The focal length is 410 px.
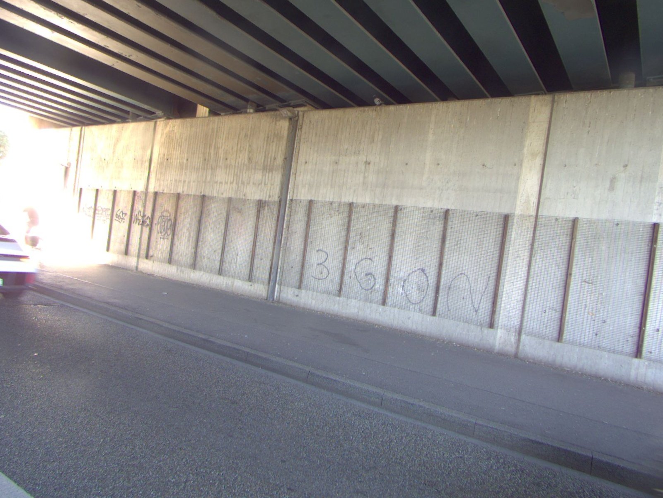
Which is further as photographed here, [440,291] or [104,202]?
[104,202]

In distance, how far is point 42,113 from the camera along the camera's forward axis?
15835 millimetres

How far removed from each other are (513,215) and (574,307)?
1.78 m

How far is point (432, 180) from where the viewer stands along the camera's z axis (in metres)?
8.13

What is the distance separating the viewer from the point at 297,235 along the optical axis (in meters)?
9.68

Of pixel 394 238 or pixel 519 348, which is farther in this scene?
pixel 394 238

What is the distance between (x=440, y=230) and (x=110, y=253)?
11.0m

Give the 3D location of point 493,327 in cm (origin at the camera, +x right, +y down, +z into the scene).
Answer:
(290, 134, 733)

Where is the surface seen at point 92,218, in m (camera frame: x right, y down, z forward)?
(-8.26, -0.99, 14.05)

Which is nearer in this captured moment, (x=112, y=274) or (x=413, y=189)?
(x=413, y=189)

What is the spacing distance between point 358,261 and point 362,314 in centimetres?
109

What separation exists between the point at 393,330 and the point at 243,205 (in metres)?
5.02

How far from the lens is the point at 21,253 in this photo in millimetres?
6585

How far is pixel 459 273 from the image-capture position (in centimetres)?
773

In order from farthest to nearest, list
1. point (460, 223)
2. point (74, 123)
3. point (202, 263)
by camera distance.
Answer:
1. point (74, 123)
2. point (202, 263)
3. point (460, 223)

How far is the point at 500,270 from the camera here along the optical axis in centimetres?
735

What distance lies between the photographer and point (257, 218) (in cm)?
1026

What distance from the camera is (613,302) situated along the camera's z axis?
256 inches

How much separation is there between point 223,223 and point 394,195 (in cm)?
486

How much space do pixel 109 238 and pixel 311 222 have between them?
8010 millimetres

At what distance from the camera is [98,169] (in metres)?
14.2

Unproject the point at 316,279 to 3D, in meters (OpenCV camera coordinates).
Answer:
(-0.34, 0.67, 9.33)

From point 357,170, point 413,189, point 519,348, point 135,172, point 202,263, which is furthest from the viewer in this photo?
point 135,172
